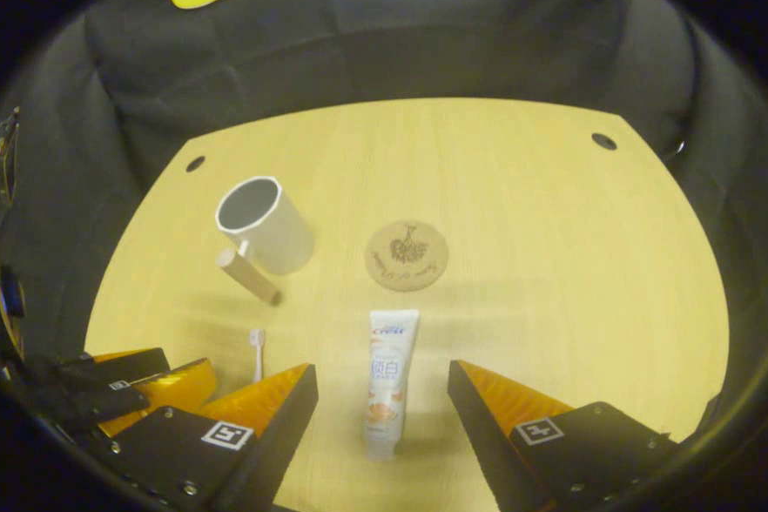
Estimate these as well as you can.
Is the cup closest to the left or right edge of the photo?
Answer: left
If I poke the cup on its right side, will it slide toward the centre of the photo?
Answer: no
